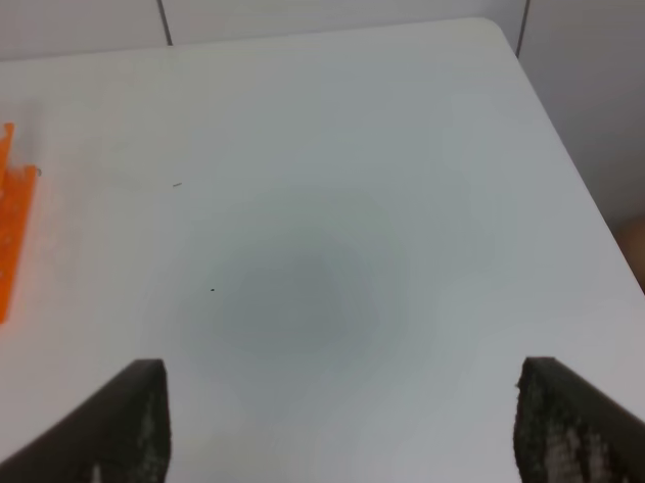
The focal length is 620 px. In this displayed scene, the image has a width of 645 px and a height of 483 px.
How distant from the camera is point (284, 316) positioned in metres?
0.448

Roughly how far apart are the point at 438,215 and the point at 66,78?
41.7cm

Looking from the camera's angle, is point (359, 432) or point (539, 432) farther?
point (359, 432)

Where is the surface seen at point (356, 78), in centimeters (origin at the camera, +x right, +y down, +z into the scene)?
(3.5, -16.7, 63.9)

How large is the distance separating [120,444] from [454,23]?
0.688 m

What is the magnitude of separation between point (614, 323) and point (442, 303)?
0.117 metres

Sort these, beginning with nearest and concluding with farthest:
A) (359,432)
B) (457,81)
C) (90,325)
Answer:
1. (359,432)
2. (90,325)
3. (457,81)

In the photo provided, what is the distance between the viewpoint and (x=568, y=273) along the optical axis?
46.5 centimetres

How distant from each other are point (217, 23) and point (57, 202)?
10.70 inches

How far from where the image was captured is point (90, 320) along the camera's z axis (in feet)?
1.484

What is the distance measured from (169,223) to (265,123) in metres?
0.147

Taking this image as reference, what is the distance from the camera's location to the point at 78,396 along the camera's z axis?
412 millimetres

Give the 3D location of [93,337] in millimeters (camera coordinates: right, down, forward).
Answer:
(-162, 68, 443)

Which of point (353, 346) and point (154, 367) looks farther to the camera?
point (353, 346)

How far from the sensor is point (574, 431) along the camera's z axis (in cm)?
9.5

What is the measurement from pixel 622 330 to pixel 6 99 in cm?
59.7

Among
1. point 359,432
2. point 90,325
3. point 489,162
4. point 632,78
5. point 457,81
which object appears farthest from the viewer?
point 632,78

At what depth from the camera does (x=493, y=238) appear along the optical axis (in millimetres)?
489

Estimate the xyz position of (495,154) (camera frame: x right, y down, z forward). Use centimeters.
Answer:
(15.3, -7.7, 55.4)

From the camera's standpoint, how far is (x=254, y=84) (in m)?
0.639

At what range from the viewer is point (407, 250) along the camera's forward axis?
19.07 inches

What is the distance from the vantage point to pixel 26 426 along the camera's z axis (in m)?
0.400

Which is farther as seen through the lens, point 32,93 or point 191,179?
point 32,93
